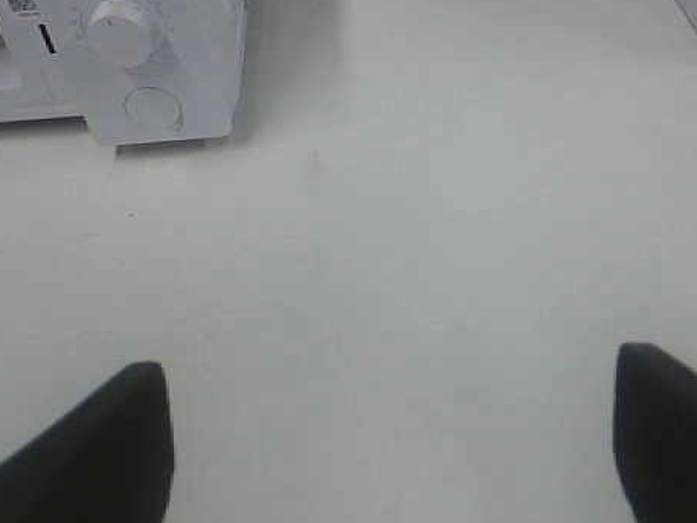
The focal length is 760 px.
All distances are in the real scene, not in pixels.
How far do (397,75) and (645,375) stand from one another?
0.49 m

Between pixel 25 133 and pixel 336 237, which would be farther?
pixel 25 133

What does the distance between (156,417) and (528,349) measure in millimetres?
332

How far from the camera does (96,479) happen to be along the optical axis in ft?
0.30

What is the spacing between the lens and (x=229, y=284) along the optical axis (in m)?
0.46

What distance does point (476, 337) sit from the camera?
425mm

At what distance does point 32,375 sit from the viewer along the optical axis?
1.421ft

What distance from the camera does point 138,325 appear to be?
1.468 ft

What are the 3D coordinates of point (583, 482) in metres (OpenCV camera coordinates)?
(0.112, 0.105, 0.371)

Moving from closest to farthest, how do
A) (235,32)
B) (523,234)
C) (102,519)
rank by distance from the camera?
1. (102,519)
2. (523,234)
3. (235,32)

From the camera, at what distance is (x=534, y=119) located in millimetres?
532

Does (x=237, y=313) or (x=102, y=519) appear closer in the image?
(x=102, y=519)

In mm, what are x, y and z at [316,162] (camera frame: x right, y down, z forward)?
(-22, -68, 520)

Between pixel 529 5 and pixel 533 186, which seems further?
pixel 529 5

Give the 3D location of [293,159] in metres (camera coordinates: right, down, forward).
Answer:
(-0.038, -0.070, 0.524)

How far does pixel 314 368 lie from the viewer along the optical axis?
421 millimetres

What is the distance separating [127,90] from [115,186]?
0.07 m

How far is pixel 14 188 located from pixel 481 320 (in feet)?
1.06

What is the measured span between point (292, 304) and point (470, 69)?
24.6 cm

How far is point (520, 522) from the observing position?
0.36 m

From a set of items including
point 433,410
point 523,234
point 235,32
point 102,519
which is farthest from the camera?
point 235,32

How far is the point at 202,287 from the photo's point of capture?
0.46 m

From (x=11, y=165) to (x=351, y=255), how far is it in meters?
0.25
